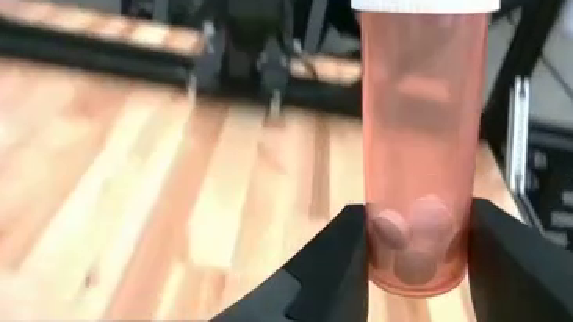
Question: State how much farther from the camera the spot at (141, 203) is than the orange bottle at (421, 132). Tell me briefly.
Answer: Approximately 417 mm.

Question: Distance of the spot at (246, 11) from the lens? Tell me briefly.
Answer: Its depth is about 627 mm.

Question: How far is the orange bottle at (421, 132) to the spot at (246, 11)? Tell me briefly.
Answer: Around 572 mm.

